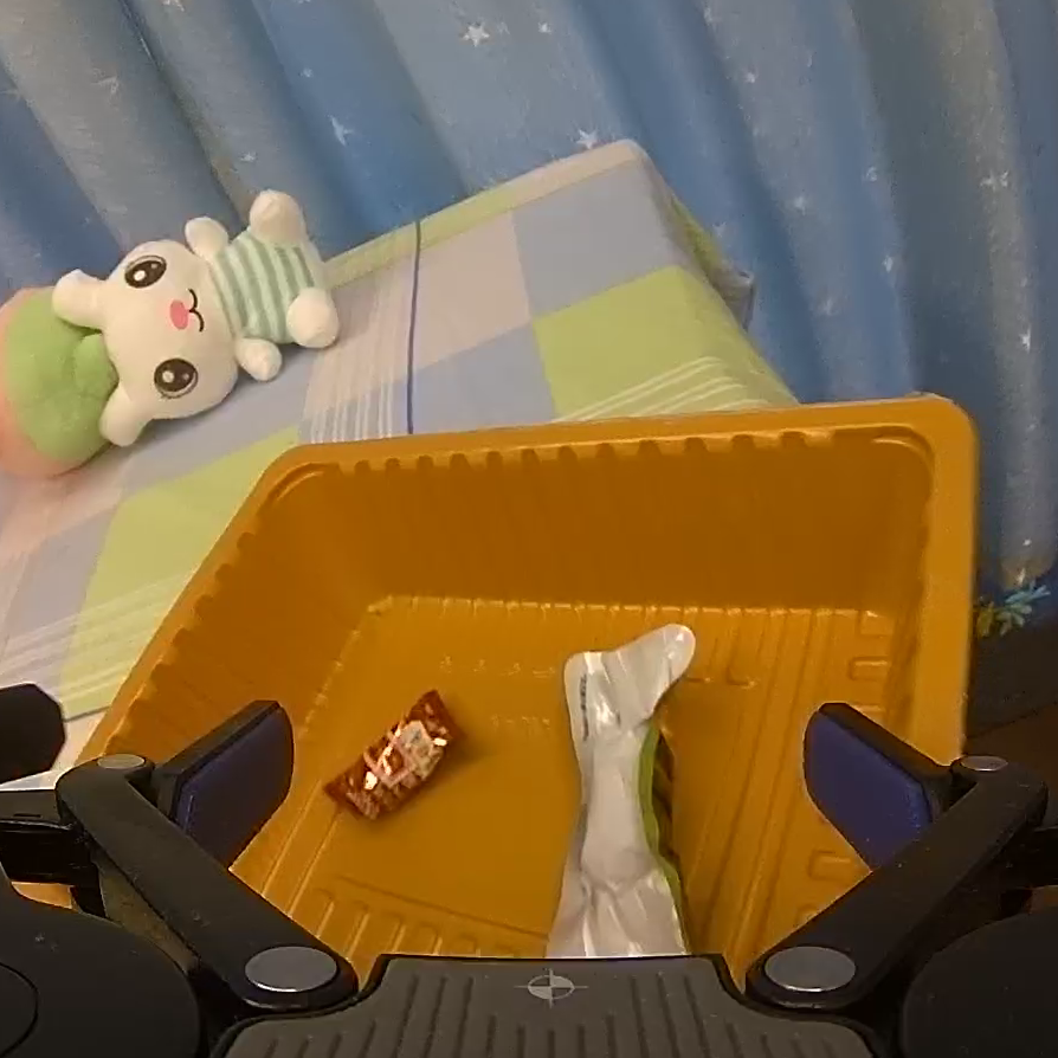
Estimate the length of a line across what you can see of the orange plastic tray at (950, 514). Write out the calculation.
Physical size: about 15.8 cm
Edge pixels: (519, 427), (553, 904)
Size in the image = sqrt((553 - 519)^2 + (904 - 427)^2) = 478 px
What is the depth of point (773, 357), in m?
0.931
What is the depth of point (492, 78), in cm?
65.6
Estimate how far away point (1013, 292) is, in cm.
75.6
